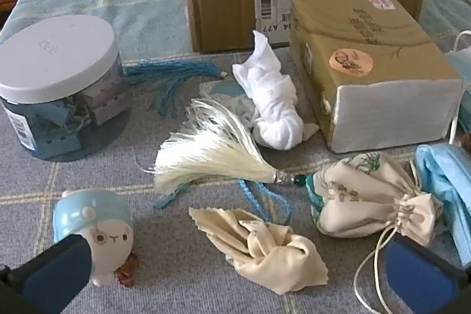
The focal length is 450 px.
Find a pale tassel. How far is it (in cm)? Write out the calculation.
Pixel: (215, 144)
Opposite edges: (206, 99), (214, 176)
Apparent span = sqrt((214 - 206)**2 + (176 - 99)**2) = 77 px
Physical span ~ 5.5 cm
Depth = focal length * physical span / apparent span = 450 * 5.5 / 77 = 32.1 cm
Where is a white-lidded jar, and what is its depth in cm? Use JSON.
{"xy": [57, 73], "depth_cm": 28.3}
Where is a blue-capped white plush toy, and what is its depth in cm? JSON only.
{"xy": [98, 216], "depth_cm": 22.9}
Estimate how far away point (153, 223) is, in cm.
27.8
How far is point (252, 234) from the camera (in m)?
0.240
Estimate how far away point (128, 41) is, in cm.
44.0
